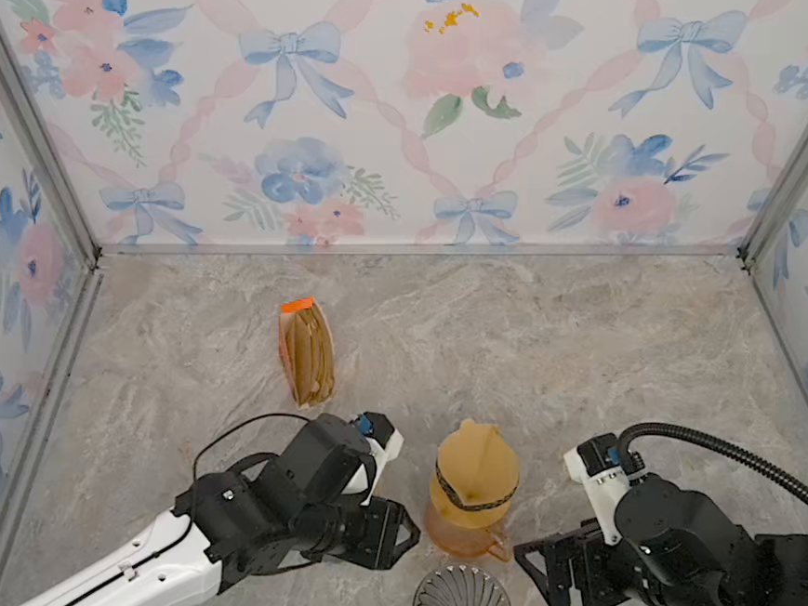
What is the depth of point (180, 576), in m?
0.501
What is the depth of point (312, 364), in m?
1.013
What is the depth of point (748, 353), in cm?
111.2
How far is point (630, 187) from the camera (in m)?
1.188
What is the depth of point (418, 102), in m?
1.072
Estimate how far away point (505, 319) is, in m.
1.154
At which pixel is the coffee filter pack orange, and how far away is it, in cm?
(304, 337), 101.6 cm
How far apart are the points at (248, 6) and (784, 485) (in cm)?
85.9
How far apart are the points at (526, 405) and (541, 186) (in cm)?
38.9
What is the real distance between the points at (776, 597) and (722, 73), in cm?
81.1
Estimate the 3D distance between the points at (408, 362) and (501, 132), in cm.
39.7
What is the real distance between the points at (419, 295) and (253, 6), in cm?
51.2
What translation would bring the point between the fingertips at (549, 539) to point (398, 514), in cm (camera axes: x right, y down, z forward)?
-15.6, -3.2, -2.2
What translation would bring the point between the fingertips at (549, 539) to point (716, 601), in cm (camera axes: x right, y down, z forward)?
6.7, -2.3, -21.6
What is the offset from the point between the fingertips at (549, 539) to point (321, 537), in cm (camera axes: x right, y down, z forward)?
-22.8, -2.6, -7.9
